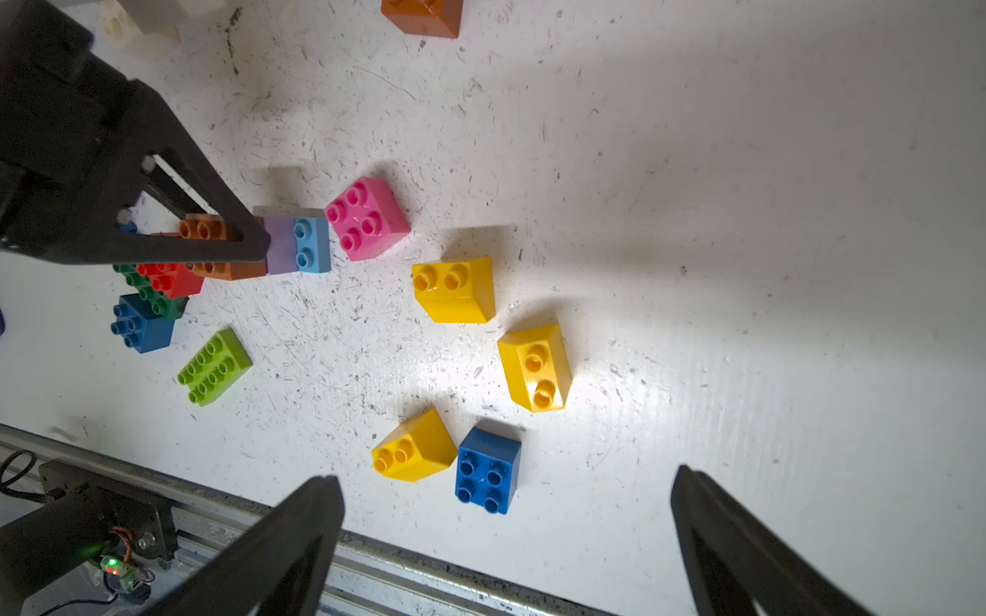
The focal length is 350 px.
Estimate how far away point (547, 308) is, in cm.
18.1
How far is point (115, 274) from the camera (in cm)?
28.5
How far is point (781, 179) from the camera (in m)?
0.145
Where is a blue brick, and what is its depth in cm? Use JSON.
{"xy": [488, 469], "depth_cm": 18.5}
